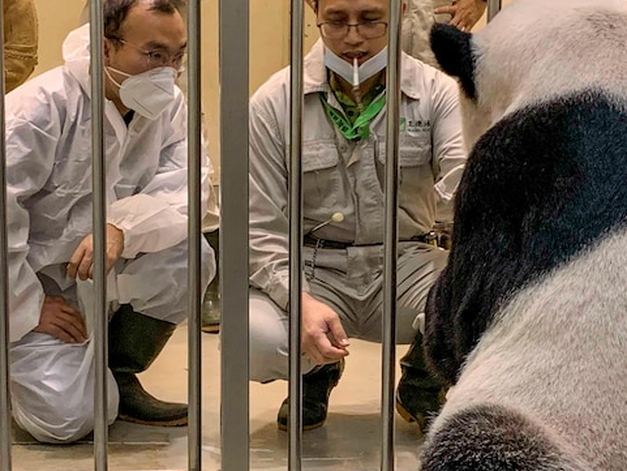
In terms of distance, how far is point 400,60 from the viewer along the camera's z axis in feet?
7.74

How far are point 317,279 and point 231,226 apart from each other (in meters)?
0.76

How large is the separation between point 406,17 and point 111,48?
2.63 ft

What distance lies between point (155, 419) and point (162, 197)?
0.61 m

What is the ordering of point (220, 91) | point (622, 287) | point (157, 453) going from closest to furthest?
point (622, 287)
point (220, 91)
point (157, 453)

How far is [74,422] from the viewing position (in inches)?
120

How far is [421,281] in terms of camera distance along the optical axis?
3107 millimetres

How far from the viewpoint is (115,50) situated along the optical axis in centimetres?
308

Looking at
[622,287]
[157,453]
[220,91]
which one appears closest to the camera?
[622,287]

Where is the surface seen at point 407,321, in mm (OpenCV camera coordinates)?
(251, 230, 3131)

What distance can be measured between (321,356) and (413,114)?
741 mm

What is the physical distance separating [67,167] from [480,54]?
1.58 m

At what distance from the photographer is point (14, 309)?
10.1 ft

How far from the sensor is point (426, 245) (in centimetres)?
318

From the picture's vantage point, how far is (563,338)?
1.71 metres

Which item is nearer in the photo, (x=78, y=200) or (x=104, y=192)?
(x=104, y=192)

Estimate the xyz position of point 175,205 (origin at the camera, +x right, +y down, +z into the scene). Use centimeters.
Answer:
(-38, -8, 322)

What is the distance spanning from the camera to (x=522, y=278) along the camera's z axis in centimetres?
176

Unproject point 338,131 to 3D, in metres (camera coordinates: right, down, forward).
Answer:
(0.06, -0.27, 3.02)

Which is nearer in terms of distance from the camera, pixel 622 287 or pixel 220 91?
pixel 622 287

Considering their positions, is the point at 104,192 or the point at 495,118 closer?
the point at 495,118

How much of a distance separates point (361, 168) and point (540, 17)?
4.05ft

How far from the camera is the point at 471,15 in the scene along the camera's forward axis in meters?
2.91
